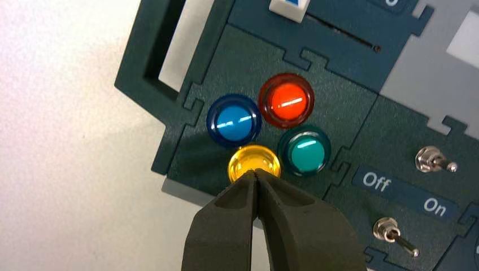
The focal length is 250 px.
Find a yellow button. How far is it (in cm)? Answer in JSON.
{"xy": [254, 160], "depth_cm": 14.9}
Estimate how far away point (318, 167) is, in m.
0.148
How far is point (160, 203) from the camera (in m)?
0.254
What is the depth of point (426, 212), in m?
0.164
